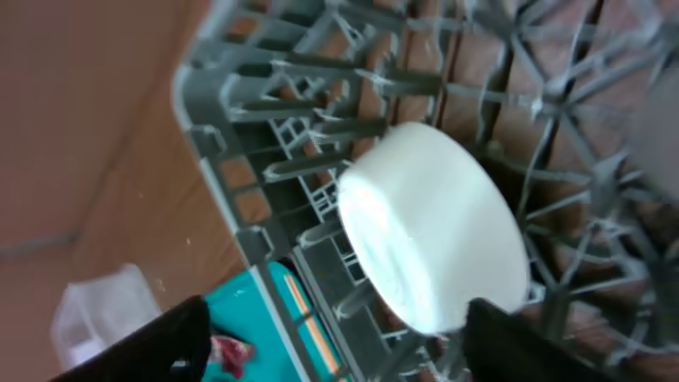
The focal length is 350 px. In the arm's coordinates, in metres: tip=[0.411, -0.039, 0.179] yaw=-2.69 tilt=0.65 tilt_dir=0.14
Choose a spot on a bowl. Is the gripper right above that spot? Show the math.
Bowl: at (435, 229)
Going straight down, the gripper lands at: (427, 242)
Error right in the picture ≈ 0.001 m
Error up in the picture ≈ 0.005 m
Picture right, in the arm's axes = (cos(yaw), sin(yaw)) = (cos(-2.69), sin(-2.69)) = (-0.900, -0.436)
Picture up, in the arm's axes = (-sin(yaw), cos(yaw)) = (0.436, -0.900)
Move = error right × picture right + error up × picture up = 0.001 × (-0.900, -0.436) + 0.005 × (0.436, -0.900) = (0.001, -0.005) m
Target = tip + move = (0.411, -0.039) + (0.001, -0.005) = (0.412, -0.044) m
Distance to move = √(0.001² + (-0.005)²) = 0.005 m
Lined up (within 0.02 m)? 0.005 < 0.02, so yes
